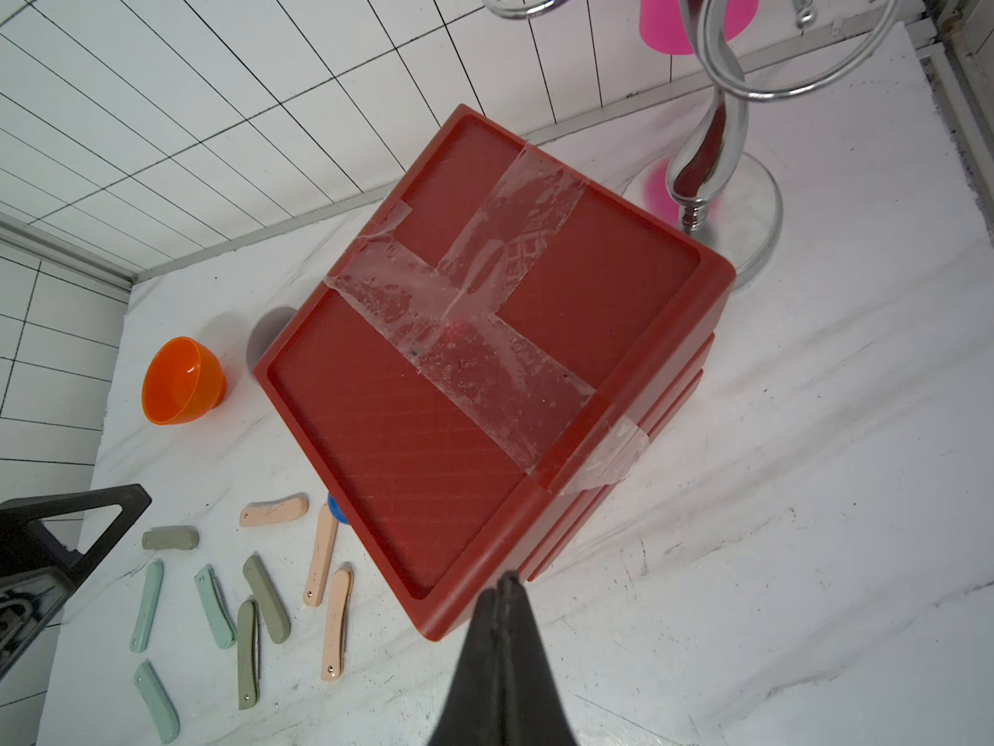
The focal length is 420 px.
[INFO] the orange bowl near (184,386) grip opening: 0.114 metres
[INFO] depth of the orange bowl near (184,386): 0.585 metres
